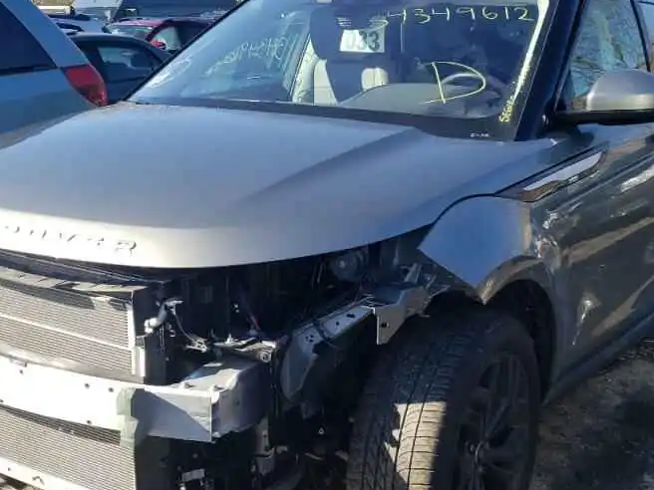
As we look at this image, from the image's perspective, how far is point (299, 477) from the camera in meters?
2.71

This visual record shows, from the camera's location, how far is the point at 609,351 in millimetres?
3912

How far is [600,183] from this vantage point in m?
3.58

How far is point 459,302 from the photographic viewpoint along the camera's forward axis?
2.92 m

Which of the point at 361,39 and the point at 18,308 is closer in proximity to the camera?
the point at 18,308

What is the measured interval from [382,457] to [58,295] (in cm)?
96

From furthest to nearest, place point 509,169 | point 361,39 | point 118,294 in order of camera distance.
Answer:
point 361,39 > point 509,169 > point 118,294

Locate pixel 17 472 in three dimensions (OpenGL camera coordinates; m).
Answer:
(-0.87, -0.64, -2.76)

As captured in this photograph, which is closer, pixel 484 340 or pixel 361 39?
pixel 484 340

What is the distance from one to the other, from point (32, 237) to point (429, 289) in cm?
104

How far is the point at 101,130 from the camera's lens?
10.7 feet

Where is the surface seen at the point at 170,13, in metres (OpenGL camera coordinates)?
(-3.29, 4.87, -21.12)

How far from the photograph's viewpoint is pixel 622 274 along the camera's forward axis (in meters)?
3.86

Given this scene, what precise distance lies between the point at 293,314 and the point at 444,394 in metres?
0.46

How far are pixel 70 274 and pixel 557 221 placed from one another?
157 cm

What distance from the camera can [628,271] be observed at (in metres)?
3.93

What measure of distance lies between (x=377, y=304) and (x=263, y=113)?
120cm

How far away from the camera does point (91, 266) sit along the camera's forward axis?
8.23 ft

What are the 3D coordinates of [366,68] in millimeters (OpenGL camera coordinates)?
(145, 651, -3694)

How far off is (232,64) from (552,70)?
1272 mm

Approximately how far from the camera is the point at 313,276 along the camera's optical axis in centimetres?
271

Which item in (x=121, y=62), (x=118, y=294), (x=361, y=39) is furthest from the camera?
(x=121, y=62)

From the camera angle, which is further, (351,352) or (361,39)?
(361,39)
